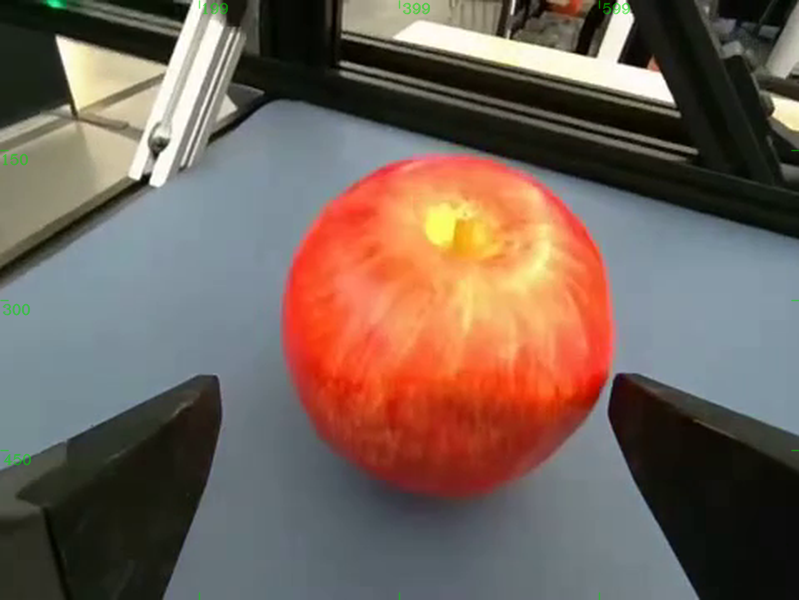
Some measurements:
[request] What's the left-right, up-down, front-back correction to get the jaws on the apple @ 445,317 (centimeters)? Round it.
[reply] right by 0, up by 2, back by 1
